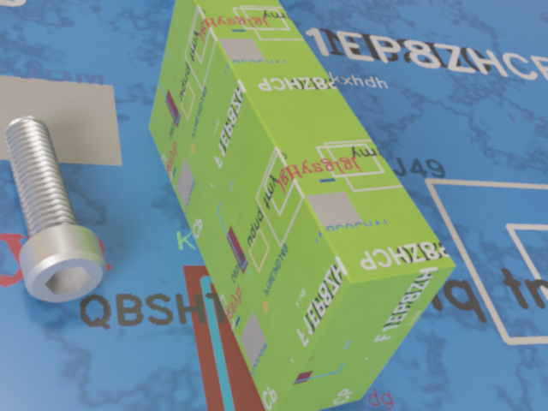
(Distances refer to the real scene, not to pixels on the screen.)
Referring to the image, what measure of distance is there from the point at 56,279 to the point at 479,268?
213 mm

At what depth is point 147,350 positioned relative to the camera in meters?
0.29

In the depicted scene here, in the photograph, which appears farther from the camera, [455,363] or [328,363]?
[455,363]

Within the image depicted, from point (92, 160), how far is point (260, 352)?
0.13m

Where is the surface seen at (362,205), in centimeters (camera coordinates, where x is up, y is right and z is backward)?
(0.0, 3.0, -24.7)

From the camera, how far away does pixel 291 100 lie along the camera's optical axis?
0.28 meters

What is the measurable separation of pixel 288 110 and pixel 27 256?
11.3 cm

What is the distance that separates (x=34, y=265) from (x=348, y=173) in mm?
121

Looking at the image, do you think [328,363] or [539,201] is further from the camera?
[539,201]

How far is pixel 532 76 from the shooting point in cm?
54.3

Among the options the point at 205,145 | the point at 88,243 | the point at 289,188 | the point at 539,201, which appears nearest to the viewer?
the point at 289,188

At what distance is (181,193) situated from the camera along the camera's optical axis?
34.4 cm

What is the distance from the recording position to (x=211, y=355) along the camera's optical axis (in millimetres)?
295

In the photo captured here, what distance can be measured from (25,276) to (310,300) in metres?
0.11

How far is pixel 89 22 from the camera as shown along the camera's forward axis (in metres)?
0.43

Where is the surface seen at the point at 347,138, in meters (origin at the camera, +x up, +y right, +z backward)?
(0.025, 0.027, -0.271)

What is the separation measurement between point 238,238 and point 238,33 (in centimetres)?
8.4

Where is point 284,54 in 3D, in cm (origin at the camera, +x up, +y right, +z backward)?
(6.2, 0.4, -29.9)

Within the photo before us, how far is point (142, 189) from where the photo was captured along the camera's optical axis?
0.35 m

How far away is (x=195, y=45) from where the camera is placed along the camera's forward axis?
31.2 cm

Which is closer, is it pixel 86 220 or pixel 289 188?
pixel 289 188

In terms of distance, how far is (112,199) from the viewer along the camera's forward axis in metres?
0.34

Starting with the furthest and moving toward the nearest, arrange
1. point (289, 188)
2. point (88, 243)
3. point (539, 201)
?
1. point (539, 201)
2. point (88, 243)
3. point (289, 188)
